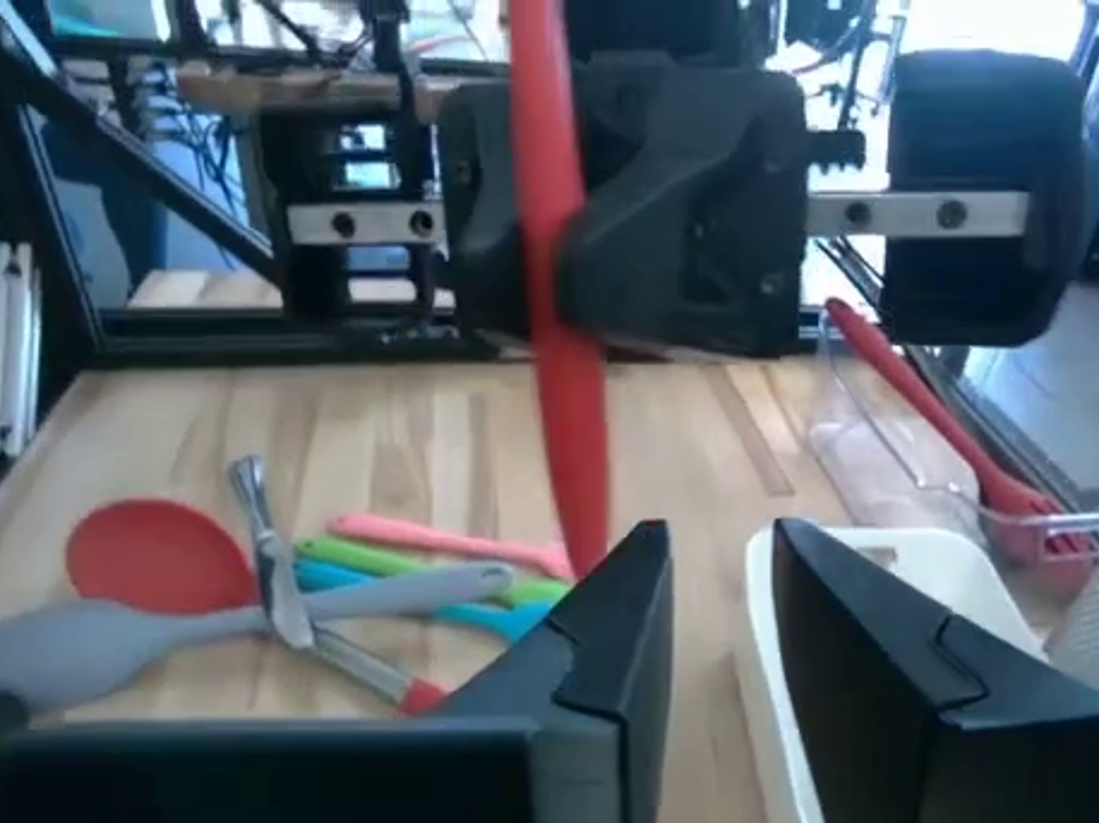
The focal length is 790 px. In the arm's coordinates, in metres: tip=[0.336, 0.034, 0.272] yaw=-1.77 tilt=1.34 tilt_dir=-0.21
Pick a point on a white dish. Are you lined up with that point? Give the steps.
White dish: at (929, 555)
Spot straight below the gripper: below the picture
Error right in the picture ≈ 0.156 m
Error up in the picture ≈ 0.251 m
Picture right, in the arm's axes = (cos(yaw), sin(yaw)) = (cos(-1.77), sin(-1.77)) = (-0.198, -0.980)
Picture up, in the arm's axes = (-sin(yaw), cos(yaw)) = (0.980, -0.198)
Move = error right × picture right + error up × picture up = 0.156 × (-0.198, -0.980) + 0.251 × (0.980, -0.198) = (0.215, -0.203) m
Target = tip + move = (0.336, 0.034) + (0.215, -0.203) = (0.551, -0.169) m
Distance to move = √(0.215² + (-0.203)²) = 0.296 m
Lined up (within 0.02 m)? 0.296 ≥ 0.02, so no
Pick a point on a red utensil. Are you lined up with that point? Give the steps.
Red utensil: at (1073, 550)
Spot straight below the gripper: below the picture
Error right in the picture ≈ 0.245 m
Error up in the picture ≈ 0.259 m
Picture right, in the arm's axes = (cos(yaw), sin(yaw)) = (cos(-1.77), sin(-1.77)) = (-0.198, -0.980)
Picture up, in the arm's axes = (-sin(yaw), cos(yaw)) = (0.980, -0.198)
Move = error right × picture right + error up × picture up = 0.245 × (-0.198, -0.980) + 0.259 × (0.980, -0.198) = (0.205, -0.291) m
Target = tip + move = (0.336, 0.034) + (0.205, -0.291) = (0.541, -0.257) m
Distance to move = √(0.205² + (-0.291)²) = 0.356 m
Lined up (within 0.02 m)? 0.356 ≥ 0.02, so no
